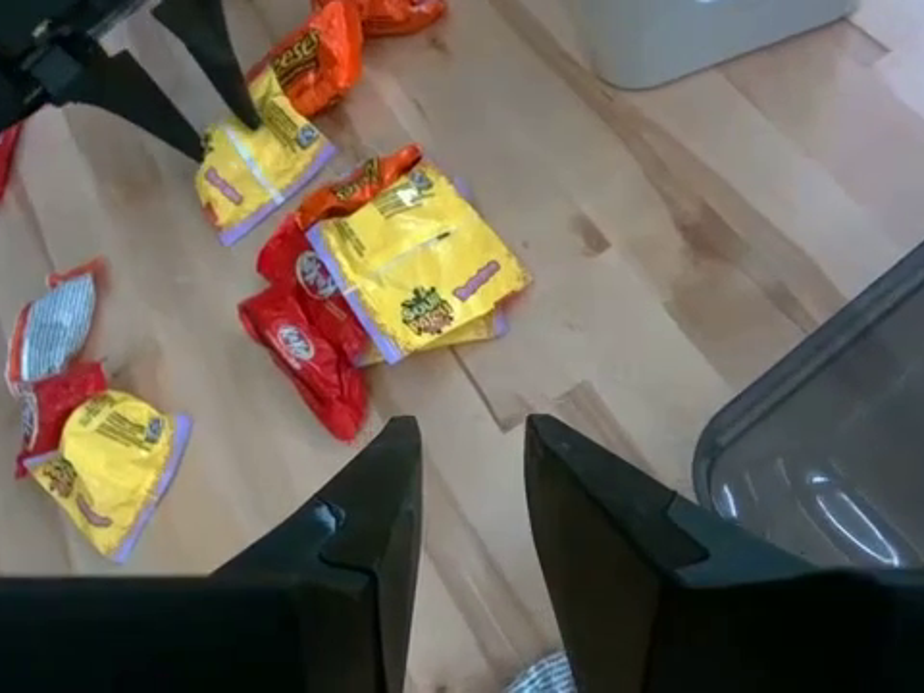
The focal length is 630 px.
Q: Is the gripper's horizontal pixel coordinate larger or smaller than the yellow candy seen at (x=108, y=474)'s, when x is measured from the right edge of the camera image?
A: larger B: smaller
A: B
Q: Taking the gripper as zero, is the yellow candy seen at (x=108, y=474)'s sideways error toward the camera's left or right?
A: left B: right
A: A
